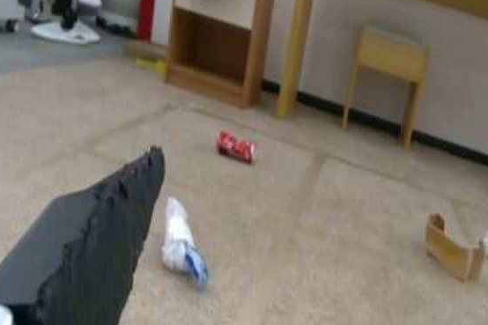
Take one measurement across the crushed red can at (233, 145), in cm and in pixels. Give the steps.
Physical size ≈ 12.9 cm
Edges: (217, 140), (255, 153)
Size in pixels = √((255 - 217)² + (153 - 140)²) = 40 px
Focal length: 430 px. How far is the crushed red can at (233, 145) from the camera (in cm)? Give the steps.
Distance from the camera = focal length · physical size / size in pixels = 430 · 12.9 / 40 = 138.7 cm
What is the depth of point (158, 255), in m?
0.850
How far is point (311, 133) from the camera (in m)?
1.938
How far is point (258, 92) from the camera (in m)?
2.217
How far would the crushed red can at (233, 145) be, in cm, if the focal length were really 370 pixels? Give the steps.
Distance from the camera = focal length · physical size / size in pixels = 370 · 12.9 / 40 = 119.3 cm
